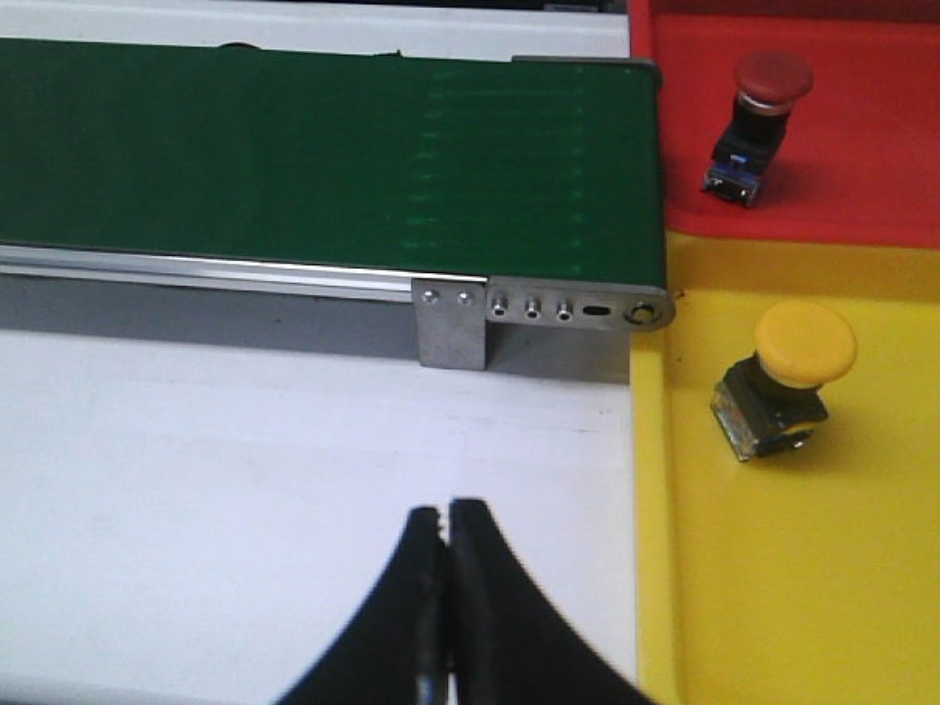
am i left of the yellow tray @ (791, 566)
Yep
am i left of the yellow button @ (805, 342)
Yep
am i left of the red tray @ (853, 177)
Yep
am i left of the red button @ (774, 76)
Yep
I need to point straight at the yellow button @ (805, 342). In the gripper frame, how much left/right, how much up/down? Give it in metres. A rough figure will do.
0.14m to the right, 0.03m down
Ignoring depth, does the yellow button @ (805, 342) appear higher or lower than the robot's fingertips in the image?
Higher
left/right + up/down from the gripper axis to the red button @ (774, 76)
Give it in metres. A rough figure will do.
0.16m to the right, 0.07m up
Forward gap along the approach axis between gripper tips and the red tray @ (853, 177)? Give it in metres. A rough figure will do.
Approximately 0.36m
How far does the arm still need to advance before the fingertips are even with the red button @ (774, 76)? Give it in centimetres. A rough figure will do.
Approximately 31cm
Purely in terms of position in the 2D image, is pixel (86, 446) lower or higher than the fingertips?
Higher
